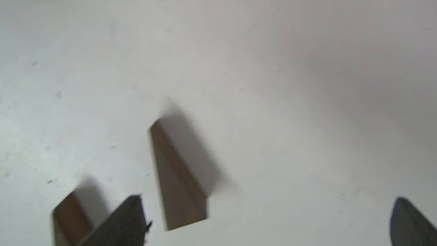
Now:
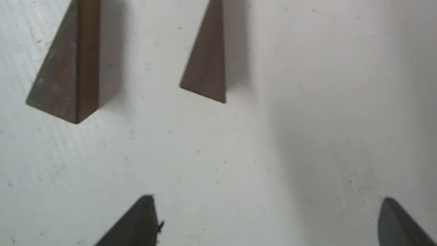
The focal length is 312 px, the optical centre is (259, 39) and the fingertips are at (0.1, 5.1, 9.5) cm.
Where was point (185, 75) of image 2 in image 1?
[166, 220]
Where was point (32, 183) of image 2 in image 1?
out of view
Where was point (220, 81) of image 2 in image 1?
[197, 199]
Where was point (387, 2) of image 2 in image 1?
[296, 39]
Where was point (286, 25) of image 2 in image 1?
[226, 114]
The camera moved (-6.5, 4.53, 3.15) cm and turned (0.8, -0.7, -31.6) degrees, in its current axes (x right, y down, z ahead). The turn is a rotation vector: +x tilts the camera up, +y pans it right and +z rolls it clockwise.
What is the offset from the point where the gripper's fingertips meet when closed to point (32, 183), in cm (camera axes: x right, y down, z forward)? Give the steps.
Same point in image 1: out of view, so can't triangulate
Estimated depth ≈ 17.9 cm
Right of the camera ≈ -13.1 cm
Down from the camera ≈ 7.8 cm
From the fingertips = (right, down, depth) - fingertips = (-13.1, 7.8, 17.9) - (0.1, 5.1, 9.5) = (-13.2, 2.7, 8.4) cm
Between the fingers? no
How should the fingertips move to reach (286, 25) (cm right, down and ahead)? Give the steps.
Same point in image 1: (226, 114)
Lens distortion: small
Corrected for the turn = (226, 114) rotated by (-0.8, 0.7, 31.6) degrees = (194, 91)
Disparity in x = 194 - 286 = -92 px
Pixels from centre = 194 - 259 = -65 px
Depth = (focal length · move right - pixels from centre · move ahead) / disparity = (312 · (-6.5) - (-65) · 3.15) / (-92) = (-2028 - (-204.75)) / (-92) = -1823.25 / (-92) = 19.8 cm
Right of the camera = (x - centre x) · depth / focal length = (286 - 259) · 19.8 / 312 = 1.7 cm
Down from the camera = (y - centre y) · depth / focal length = (25 - 39) · 19.8 / 312 = -0.9 cm
From the fingertips = (right, down, depth) - fingertips = (1.7, -0.9, 19.8) - (0.1, 5.1, 9.5) = (1.6, -6.0, 10.3) cm
Between the fingers? no
